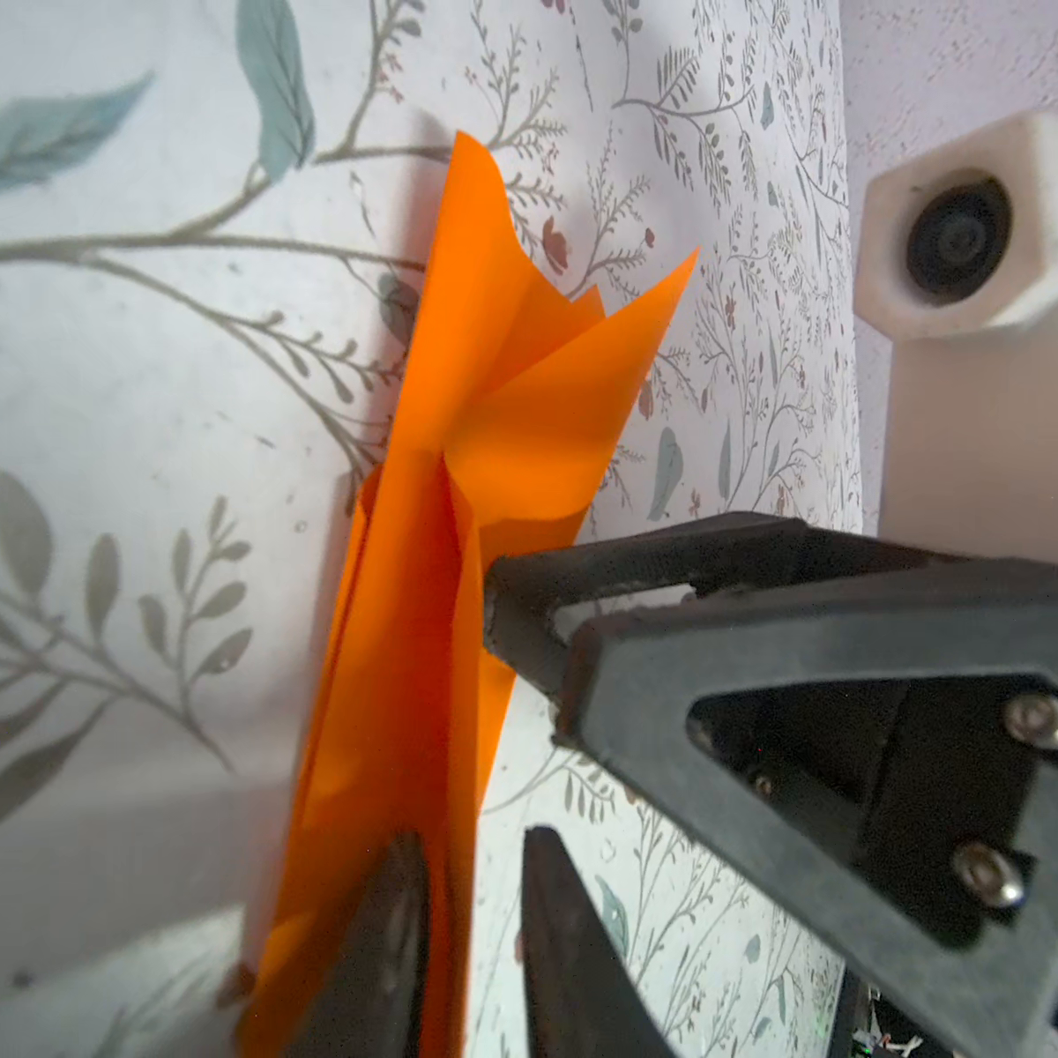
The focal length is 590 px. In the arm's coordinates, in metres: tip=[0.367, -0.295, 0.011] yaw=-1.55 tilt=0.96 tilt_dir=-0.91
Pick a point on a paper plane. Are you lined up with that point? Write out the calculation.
Paper plane: pixel (488, 394)
Spot straight below the gripper: (418, 841)
Gap right in the image ≈ 0.013 m
Gap up in the image ≈ 0.075 m
Image right, in the arm's axes = (cos(yaw), sin(yaw)) = (cos(-1.55), sin(-1.55)) = (0.021, -1.000)
Image up, in the arm's axes = (-sin(yaw), cos(yaw)) = (1.000, 0.021)
Move = gap right · image right + gap up · image up = 0.013 · (0.021, -1.000) + 0.075 · (1.000, 0.021) = (0.075, -0.011) m
Goal = tip + move = (0.367, -0.295) + (0.075, -0.011) = (0.442, -0.306) m
Length of the move = √(0.075² + (-0.011)²) = 0.076 m
Lined up (within 0.02 m)? 0.076 ≥ 0.02, so no
